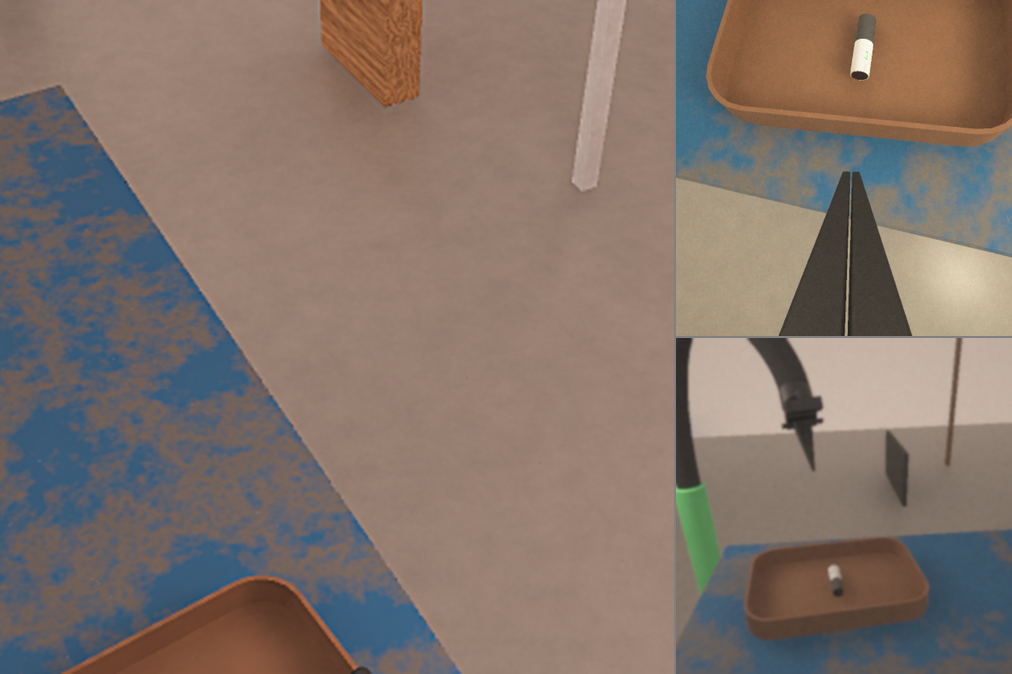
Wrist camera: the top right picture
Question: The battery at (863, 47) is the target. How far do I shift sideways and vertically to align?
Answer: Right by 0.8 cm; up by 1.1 cm

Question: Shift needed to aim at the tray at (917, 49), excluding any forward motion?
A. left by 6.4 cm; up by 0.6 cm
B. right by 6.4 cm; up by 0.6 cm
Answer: B. right by 6.4 cm; up by 0.6 cm

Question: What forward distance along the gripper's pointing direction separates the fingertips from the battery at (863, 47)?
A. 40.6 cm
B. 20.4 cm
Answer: B. 20.4 cm

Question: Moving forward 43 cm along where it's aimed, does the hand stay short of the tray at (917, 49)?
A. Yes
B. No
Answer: B. No

